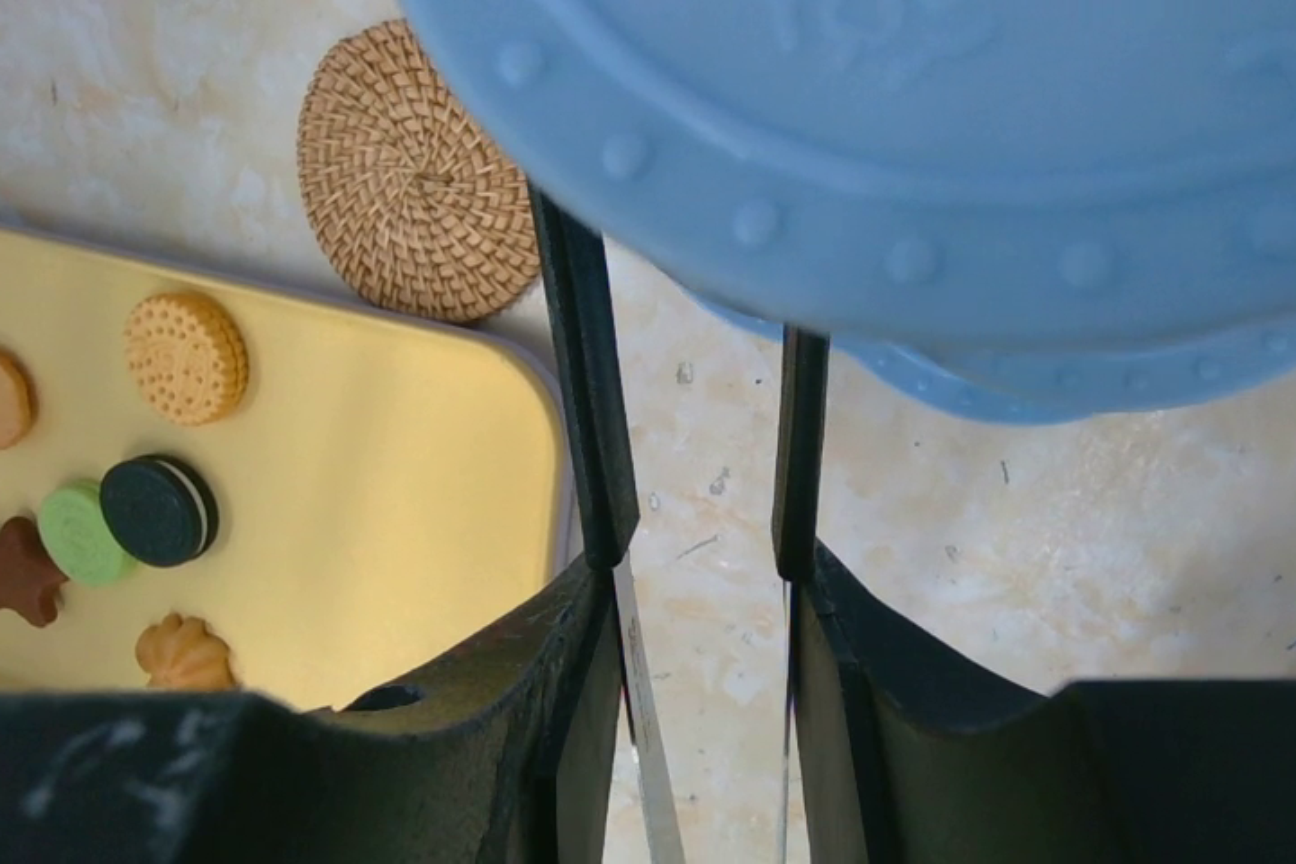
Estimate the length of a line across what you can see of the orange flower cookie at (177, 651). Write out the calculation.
Actual size ≈ 4.1 cm
Edge pixels: (135, 651), (229, 651)
Apparent size = 229 - 135 = 94 px
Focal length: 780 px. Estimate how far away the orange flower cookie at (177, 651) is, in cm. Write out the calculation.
Depth = focal length · actual size / apparent size = 780 · 4.1 / 94 = 34.0 cm
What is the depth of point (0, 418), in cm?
31.5
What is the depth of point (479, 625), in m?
0.293
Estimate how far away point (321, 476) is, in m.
0.293
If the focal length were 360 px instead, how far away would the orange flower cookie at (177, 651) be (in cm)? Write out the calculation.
Depth = focal length · actual size / apparent size = 360 · 4.1 / 94 = 15.7 cm
